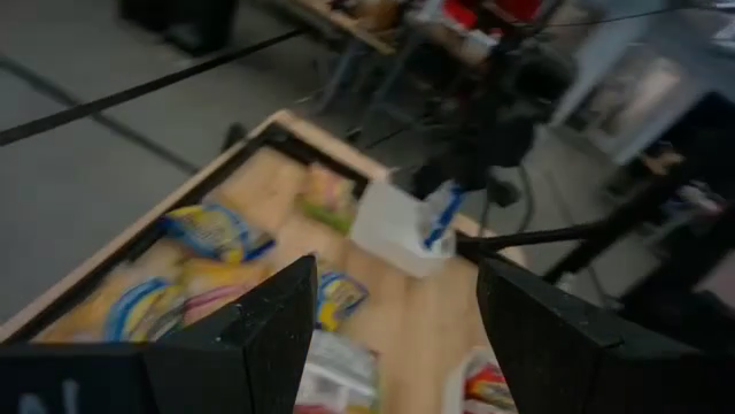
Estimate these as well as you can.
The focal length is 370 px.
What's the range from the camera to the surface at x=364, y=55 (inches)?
Roughly 125 in from the viewpoint.
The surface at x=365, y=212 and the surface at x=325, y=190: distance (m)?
About 0.10 m.
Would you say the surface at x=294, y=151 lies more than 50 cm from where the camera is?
Yes.
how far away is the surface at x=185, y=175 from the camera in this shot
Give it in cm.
The surface at x=185, y=175 sits about 181 cm away.
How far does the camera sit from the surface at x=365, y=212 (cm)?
Approximately 71 cm.
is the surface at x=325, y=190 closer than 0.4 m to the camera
No.
